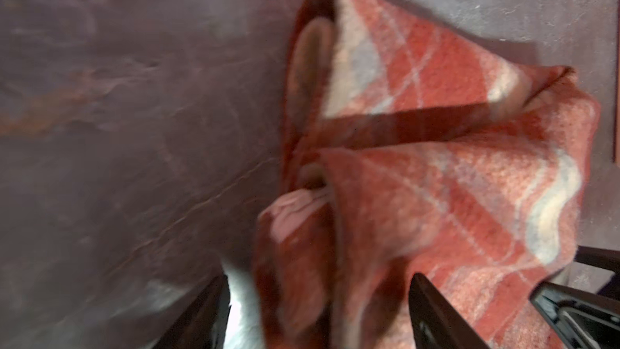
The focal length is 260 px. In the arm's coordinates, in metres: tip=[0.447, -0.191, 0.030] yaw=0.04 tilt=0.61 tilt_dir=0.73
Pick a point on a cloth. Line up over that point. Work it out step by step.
Cloth: at (393, 76)
Going straight down, the gripper lands at: (293, 263)
Error right in the image ≈ 0.022 m
Error up in the image ≈ 0.070 m
Image right, in the arm's axes = (cos(yaw), sin(yaw)) = (cos(0.04), sin(0.04)) = (0.999, 0.040)
Image up, in the arm's axes = (-sin(yaw), cos(yaw)) = (-0.040, 0.999)
Move = error right × image right + error up × image up = 0.022 × (0.999, 0.040) + 0.070 × (-0.040, 0.999) = (0.019, 0.071) m
Target = tip + move = (0.447, -0.191) + (0.019, 0.071) = (0.466, -0.120) m
Distance to move = √(0.019² + 0.071²) = 0.073 m
Already lined up (within 0.02 m)? 0.073 ≥ 0.02, so no
